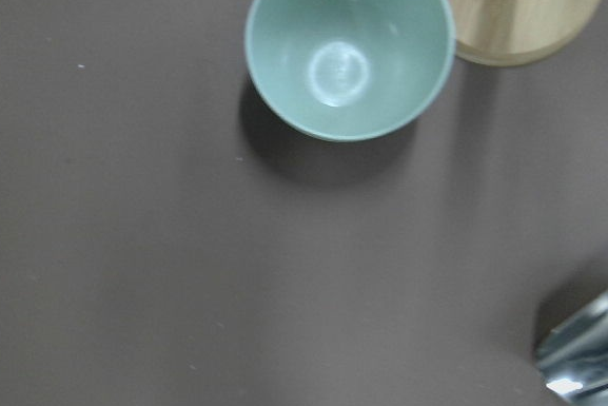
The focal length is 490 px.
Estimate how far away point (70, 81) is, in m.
0.38
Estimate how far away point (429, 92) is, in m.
0.32
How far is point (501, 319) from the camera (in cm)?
35.7
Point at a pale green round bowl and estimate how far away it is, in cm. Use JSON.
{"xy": [349, 62], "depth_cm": 36.3}
